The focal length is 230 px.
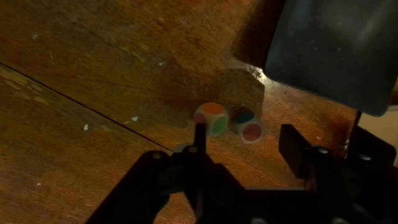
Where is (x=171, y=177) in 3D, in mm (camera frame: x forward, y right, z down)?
(114, -15, 32)

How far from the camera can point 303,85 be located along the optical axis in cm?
15.6

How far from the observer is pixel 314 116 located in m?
0.200

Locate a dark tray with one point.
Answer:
[329, 56]

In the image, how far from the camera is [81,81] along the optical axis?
0.170 m

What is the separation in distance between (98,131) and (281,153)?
144 millimetres

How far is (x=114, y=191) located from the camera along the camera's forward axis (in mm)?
91

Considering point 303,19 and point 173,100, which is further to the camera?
point 173,100

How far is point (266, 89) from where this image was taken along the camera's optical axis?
0.611ft

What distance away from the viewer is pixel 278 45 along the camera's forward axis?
14.4 centimetres

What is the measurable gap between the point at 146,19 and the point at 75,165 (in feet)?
0.444

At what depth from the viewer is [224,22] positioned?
164mm

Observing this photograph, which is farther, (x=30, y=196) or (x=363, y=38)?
(x=30, y=196)

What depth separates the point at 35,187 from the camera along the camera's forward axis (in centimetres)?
20.0

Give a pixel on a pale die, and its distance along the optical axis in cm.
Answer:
[213,116], 16.6 cm

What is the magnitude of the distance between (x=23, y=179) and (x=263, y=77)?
0.220m

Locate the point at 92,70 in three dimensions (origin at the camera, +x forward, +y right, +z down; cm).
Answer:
(16.8, -7.9, -3.1)

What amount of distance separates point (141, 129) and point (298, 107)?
13.3cm

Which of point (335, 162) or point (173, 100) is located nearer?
point (335, 162)
